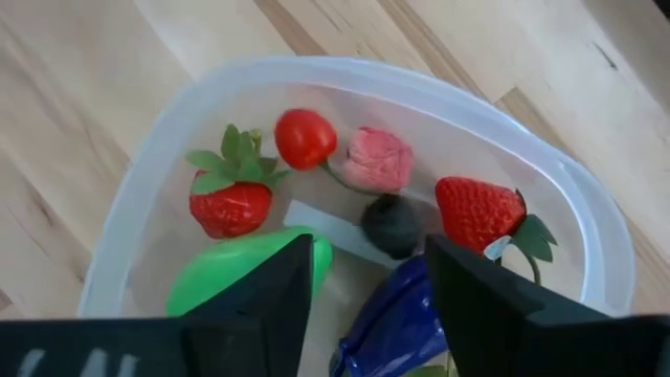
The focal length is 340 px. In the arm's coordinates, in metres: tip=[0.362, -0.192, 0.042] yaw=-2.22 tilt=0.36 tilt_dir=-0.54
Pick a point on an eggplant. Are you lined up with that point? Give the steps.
Eggplant: pixel (389, 313)
Going straight down, the gripper lands at: (369, 234)
Error right in the picture ≈ 0.007 m
Error up in the picture ≈ -0.027 m
Picture right, in the arm's axes = (cos(yaw), sin(yaw)) = (cos(-2.22), sin(-2.22)) = (-0.605, -0.797)
Picture up, in the arm's axes = (-sin(yaw), cos(yaw)) = (0.797, -0.605)
Move = error right · picture right + error up · picture up = 0.007 · (-0.605, -0.797) + (-0.027) · (0.797, -0.605) = (-0.026, 0.011) m
Goal = tip + move = (0.362, -0.192) + (-0.026, 0.011) = (0.336, -0.181) m
Distance to move = √((-0.026)² + 0.011²) = 0.028 m
Lined up (within 0.02 m)? 0.028 ≥ 0.02, so no
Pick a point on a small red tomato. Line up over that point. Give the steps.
Small red tomato: pixel (305, 136)
Going straight down, the gripper lands at: (369, 234)
Error right in the picture ≈ -0.026 m
Error up in the picture ≈ 0.039 m
Picture right, in the arm's axes = (cos(yaw), sin(yaw)) = (cos(-2.22), sin(-2.22)) = (-0.605, -0.797)
Picture up, in the arm's axes = (-sin(yaw), cos(yaw)) = (0.797, -0.605)
Move = error right · picture right + error up · picture up = -0.026 · (-0.605, -0.797) + 0.039 · (0.797, -0.605) = (0.047, -0.003) m
Goal = tip + move = (0.362, -0.192) + (0.047, -0.003) = (0.409, -0.195) m
Distance to move = √(0.047² + (-0.003)²) = 0.047 m
Lined up before the move (within 0.02 m)? 0.047 ≥ 0.02, so no
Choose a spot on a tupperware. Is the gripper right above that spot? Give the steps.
Tupperware: pixel (566, 199)
Going straight down, the gripper lands at: (369, 234)
Error right in the picture ≈ 0.086 m
Error up in the picture ≈ 0.015 m
Picture right, in the arm's axes = (cos(yaw), sin(yaw)) = (cos(-2.22), sin(-2.22)) = (-0.605, -0.797)
Picture up, in the arm's axes = (-sin(yaw), cos(yaw)) = (0.797, -0.605)
Move = error right · picture right + error up · picture up = 0.086 · (-0.605, -0.797) + 0.015 · (0.797, -0.605) = (-0.040, -0.078) m
Goal = tip + move = (0.362, -0.192) + (-0.040, -0.078) = (0.322, -0.270) m
Distance to move = √((-0.040)² + (-0.078)²) = 0.088 m
Lined up (within 0.02 m)? 0.088 ≥ 0.02, so no
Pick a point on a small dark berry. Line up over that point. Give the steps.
Small dark berry: pixel (391, 226)
Going straight down, the gripper lands at: (369, 234)
Error right in the picture ≈ 0.008 m
Error up in the picture ≈ 0.004 m
Picture right, in the arm's axes = (cos(yaw), sin(yaw)) = (cos(-2.22), sin(-2.22)) = (-0.605, -0.797)
Picture up, in the arm's axes = (-sin(yaw), cos(yaw)) = (0.797, -0.605)
Move = error right · picture right + error up · picture up = 0.008 · (-0.605, -0.797) + 0.004 · (0.797, -0.605) = (-0.002, -0.009) m
Goal = tip + move = (0.362, -0.192) + (-0.002, -0.009) = (0.360, -0.201) m
Distance to move = √((-0.002)² + (-0.009)²) = 0.009 m
Lined up before the move (within 0.02 m)? 0.009 < 0.02, so yes
